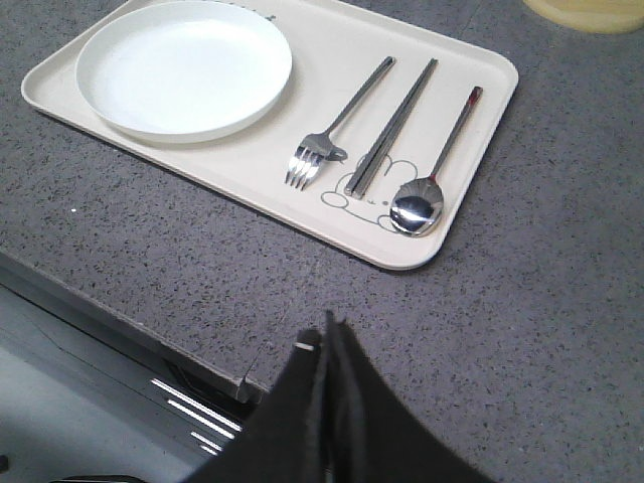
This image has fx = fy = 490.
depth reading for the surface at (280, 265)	34.6 cm.
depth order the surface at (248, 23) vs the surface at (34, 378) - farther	The surface at (34, 378).
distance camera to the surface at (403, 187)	37.2 cm.
